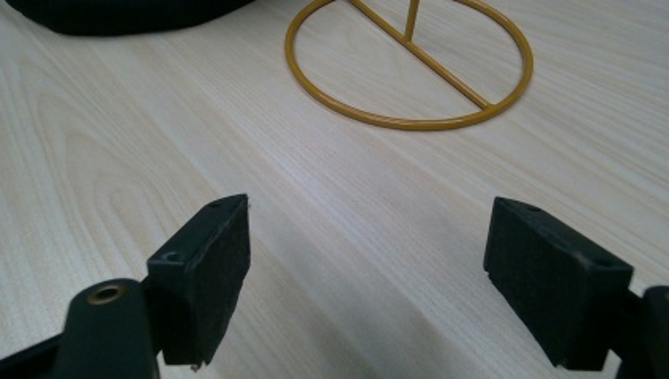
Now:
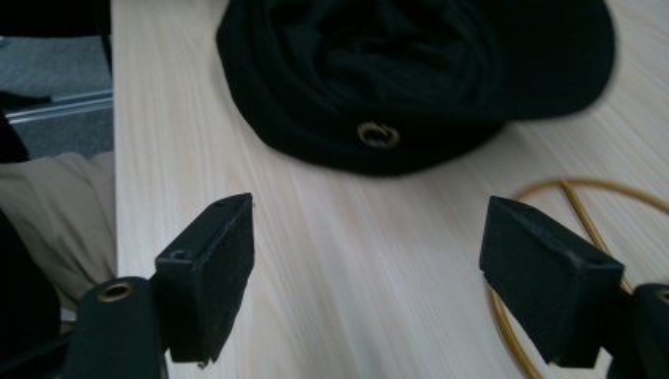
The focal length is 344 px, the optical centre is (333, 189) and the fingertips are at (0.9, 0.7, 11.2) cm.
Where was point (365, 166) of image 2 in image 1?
[166, 23]
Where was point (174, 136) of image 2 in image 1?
out of view
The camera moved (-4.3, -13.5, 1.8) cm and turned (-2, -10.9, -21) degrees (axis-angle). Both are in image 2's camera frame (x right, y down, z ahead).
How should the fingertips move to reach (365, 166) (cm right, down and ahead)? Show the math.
Same point in image 1: (166, 23)
Lens distortion: small
Without the rotation = (166, 23) rotated by (2, 10.9, 21) degrees = (305, -18)
Disparity in y = -18 − 166 = -184 px
Pixels from centre = -18 − 189 = -207 px
Depth = (focal length × move down − pixels from centre × move ahead) ÷ disparity = (344 × (-13.5) − (-207) × 1.8) ÷ (-184) = (-4644 − (-372.6)) ÷ (-184) = -4271.4 ÷ (-184) = 23.2 cm
Right of the camera = (x − centre x) × depth ÷ focal length = (365 − 333) × 23.2 ÷ 344 = 2.2 cm
Down from the camera = (y − centre y) × depth ÷ focal length = (166 − 189) × 23.2 ÷ 344 = -1.6 cm
Offset = (right, down, depth) − fingertips = (2.2, -1.6, 23.2) − (0.9, 0.7, 11.2) = (1.3, -2.3, 12.0) cm
Between the fingers? no
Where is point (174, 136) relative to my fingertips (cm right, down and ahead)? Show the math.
Same point in image 1: out of view, so can't triangulate
Estimated depth ≈ 23.7 cm
Right of the camera ≈ -11.1 cm
Down from the camera ≈ -3.6 cm
Offset = (right, down, depth) − fingertips = (-11.1, -3.6, 23.7) − (0.9, 0.7, 11.2) = (-12.0, -4.3, 12.5) cm
Between the fingers? no
